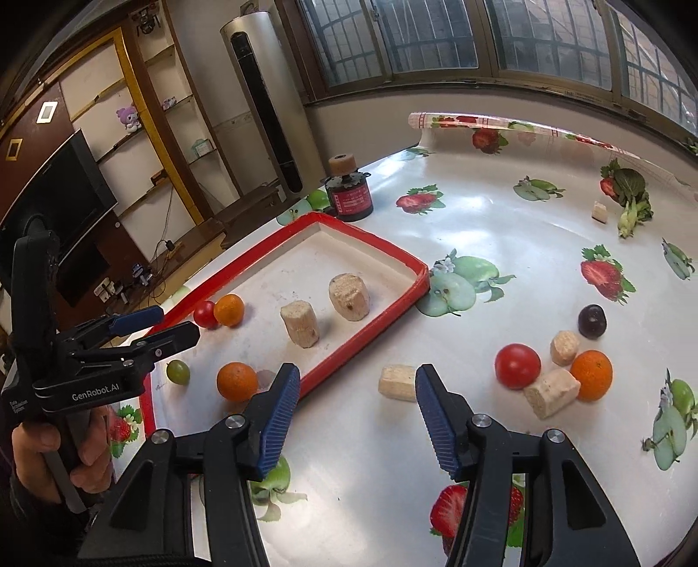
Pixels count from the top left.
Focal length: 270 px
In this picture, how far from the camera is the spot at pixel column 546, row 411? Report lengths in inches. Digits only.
5.1

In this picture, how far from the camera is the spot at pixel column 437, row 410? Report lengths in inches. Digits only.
3.5

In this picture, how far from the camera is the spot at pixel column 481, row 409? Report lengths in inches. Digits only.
6.3

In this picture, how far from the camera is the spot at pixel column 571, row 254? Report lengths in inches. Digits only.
8.8

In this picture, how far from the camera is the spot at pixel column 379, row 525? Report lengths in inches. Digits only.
4.9

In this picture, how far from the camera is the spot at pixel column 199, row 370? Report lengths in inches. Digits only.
9.6

